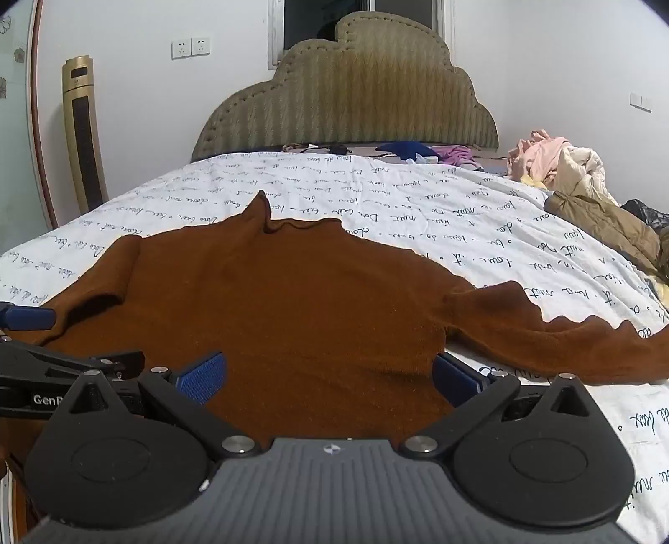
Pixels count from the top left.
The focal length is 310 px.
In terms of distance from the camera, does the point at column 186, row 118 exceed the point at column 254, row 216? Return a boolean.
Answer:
true
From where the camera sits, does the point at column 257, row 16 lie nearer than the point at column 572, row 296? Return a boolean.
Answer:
false
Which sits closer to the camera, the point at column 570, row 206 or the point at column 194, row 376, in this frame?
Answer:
The point at column 570, row 206 and the point at column 194, row 376 differ in depth, and the closer of them is the point at column 194, row 376.
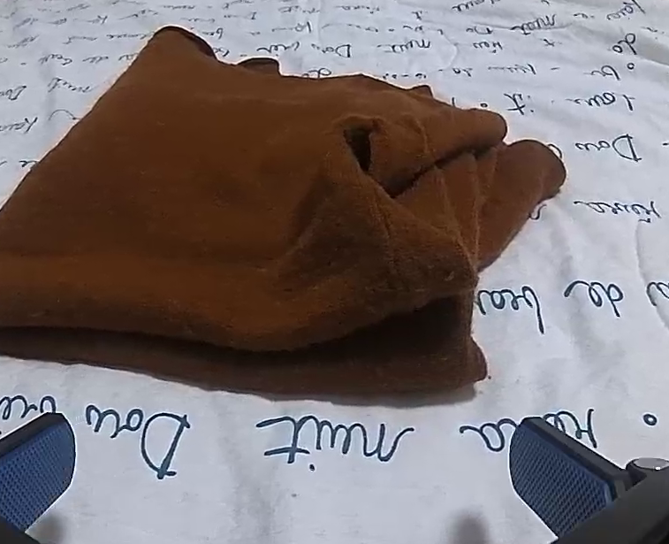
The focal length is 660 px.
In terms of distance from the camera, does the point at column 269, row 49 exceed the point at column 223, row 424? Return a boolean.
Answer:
true
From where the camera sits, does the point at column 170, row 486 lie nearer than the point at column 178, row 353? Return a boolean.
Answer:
true
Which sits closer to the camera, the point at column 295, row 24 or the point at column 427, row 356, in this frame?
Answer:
The point at column 295, row 24 and the point at column 427, row 356 differ in depth, and the closer of them is the point at column 427, row 356.
